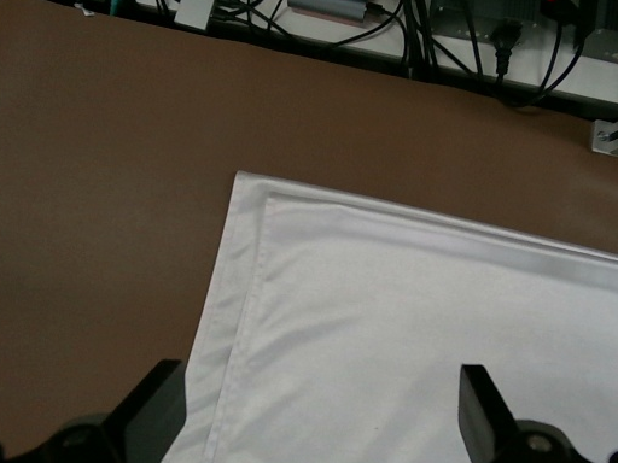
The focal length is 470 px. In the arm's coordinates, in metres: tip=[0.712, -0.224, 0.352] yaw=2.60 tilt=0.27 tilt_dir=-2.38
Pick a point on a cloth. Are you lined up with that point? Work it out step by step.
Cloth: pixel (350, 305)
Where the gripper would land: (321, 322)
Gap right in the image: about 0.032 m
Gap up in the image: about 0.017 m
Image right, in the arm's axes = (cos(yaw), sin(yaw)) = (cos(2.60), sin(2.60)) = (-0.857, 0.516)
Image up, in the arm's axes = (-sin(yaw), cos(yaw)) = (-0.516, -0.857)
Move = gap right * image right + gap up * image up = 0.032 * (-0.857, 0.516) + 0.017 * (-0.516, -0.857) = (-0.036, 0.002) m
New position = tip + move = (0.712, -0.224) + (-0.036, 0.002) = (0.676, -0.222) m
Distance to move = sqrt((-0.036)^2 + 0.002^2) = 0.036 m
Lined up (within 0.02 m)? 0.036 >= 0.02, so no
